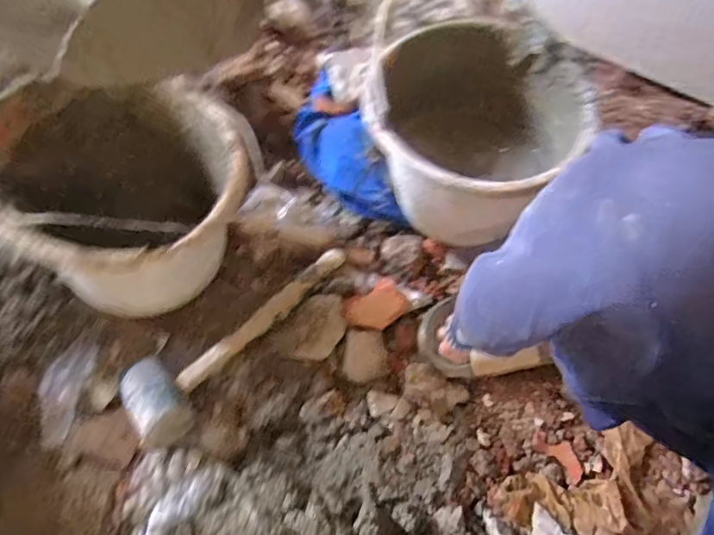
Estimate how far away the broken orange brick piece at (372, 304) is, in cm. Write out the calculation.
Edges: (350, 324), (399, 290)
Real span: about 7.8 cm
Span in pixels = sqrt((399 - 350)^2 + (324 - 290)^2) = 60 px
Focal length: about 500 px
Distance = focal length * real span / span in pixels = 500 * 7.8 / 60 = 65.0 cm
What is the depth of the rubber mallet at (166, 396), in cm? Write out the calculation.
Edges: (120, 392), (345, 260)
Real span: about 31.8 cm
Span in pixels = sqrt((345 - 120)^2 + (392 - 260)^2) = 261 px
Distance = focal length * real span / span in pixels = 500 * 31.8 / 261 = 60.9 cm
